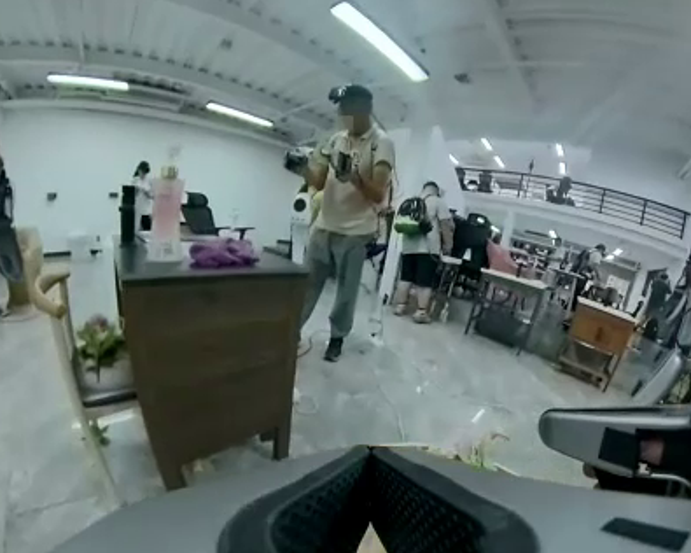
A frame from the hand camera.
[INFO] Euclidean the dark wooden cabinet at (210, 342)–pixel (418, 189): 3.63 m
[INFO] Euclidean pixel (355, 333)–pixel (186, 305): 1.84 m
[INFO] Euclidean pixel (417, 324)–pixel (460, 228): 1.55 m
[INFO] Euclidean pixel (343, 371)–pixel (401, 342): 0.81 m
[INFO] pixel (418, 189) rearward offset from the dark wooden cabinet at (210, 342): 3.06 m
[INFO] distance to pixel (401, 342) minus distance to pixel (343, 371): 0.63 m
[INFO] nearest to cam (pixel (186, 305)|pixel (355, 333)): Pixel (186, 305)
